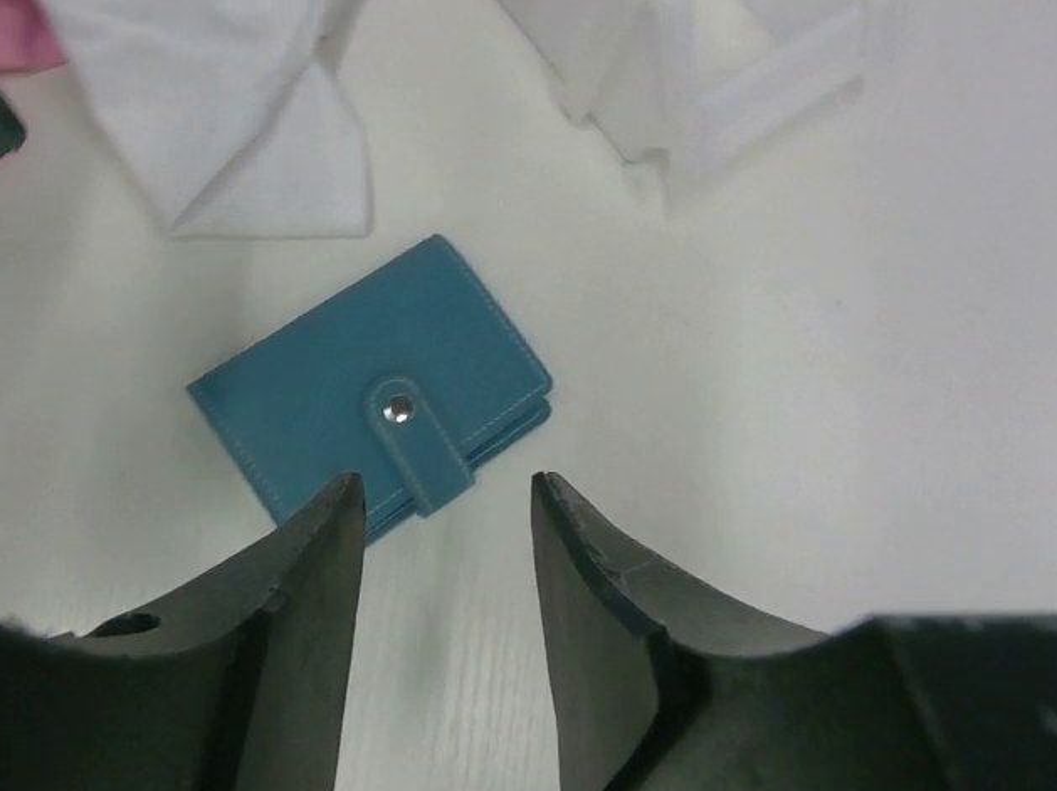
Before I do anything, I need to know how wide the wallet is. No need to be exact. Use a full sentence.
The wallet is approximately 103 millimeters in width.
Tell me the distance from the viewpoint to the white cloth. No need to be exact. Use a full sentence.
The camera is separated from the white cloth by 257 millimeters.
